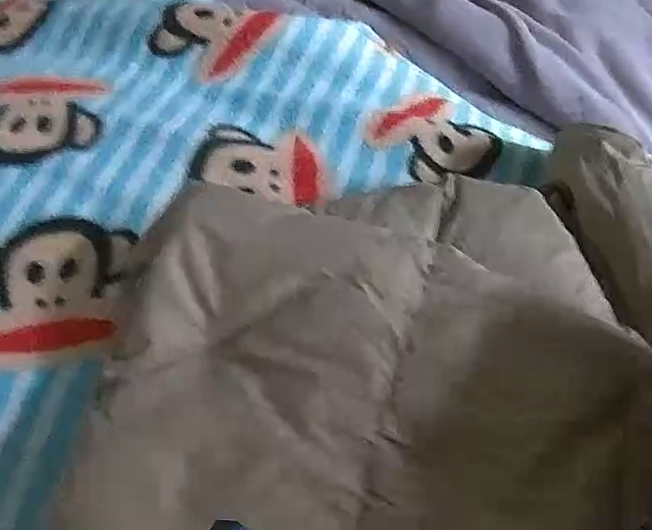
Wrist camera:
How far into the scene is the point at (555, 41), counting from the camera in metres? Leave out the unit. Answer: 0.438
Checking: how far is the point at (202, 397) from my camera right now in metres? Leave out the unit. Answer: 0.186
How far away does the point at (269, 432) sit from the point where this was shot in metres? Leave out the unit. Answer: 0.183
distance from camera to the point at (507, 68) in metres? Leave out the unit. Answer: 0.397
Distance of the point at (562, 96) from the lens in metres? Leave out the unit. Answer: 0.389
distance from camera to the point at (24, 80) in metres? Leave out the unit. Answer: 0.303
